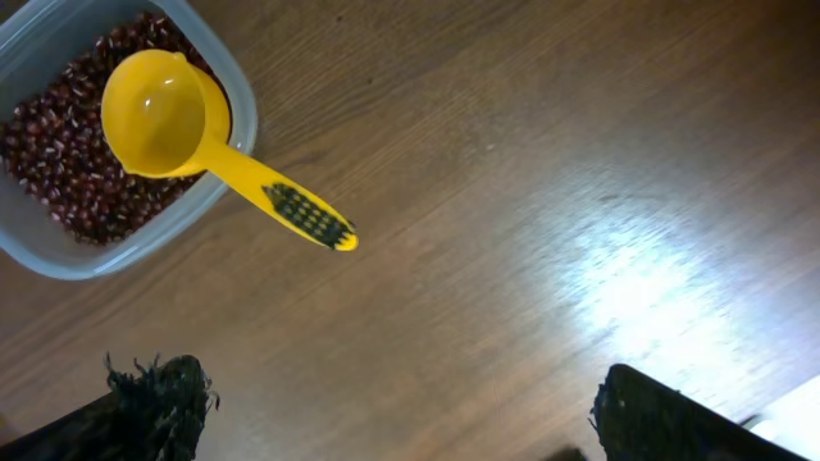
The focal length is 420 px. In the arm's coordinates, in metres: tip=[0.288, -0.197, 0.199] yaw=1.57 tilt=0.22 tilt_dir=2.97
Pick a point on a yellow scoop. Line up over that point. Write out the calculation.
Yellow scoop: pixel (163, 114)
Where the gripper would land: (396, 218)
Gap right in the image ≈ -0.130 m
Gap up in the image ≈ 0.068 m
Image right, in the arm's axes = (cos(yaw), sin(yaw)) = (cos(1.57), sin(1.57)) = (0.001, 1.000)
Image up, in the arm's axes = (-sin(yaw), cos(yaw)) = (-1.000, 0.001)
Move = gap right * image right + gap up * image up = -0.130 * (0.001, 1.000) + 0.068 * (-1.000, 0.001) = (-0.068, -0.130) m
New position = tip + move = (0.288, -0.197) + (-0.068, -0.130) = (0.220, -0.327) m
Distance to move = sqrt((-0.068)^2 + (-0.130)^2) = 0.147 m
Lined up before moving (within 0.02 m)? 0.147 >= 0.02, so no
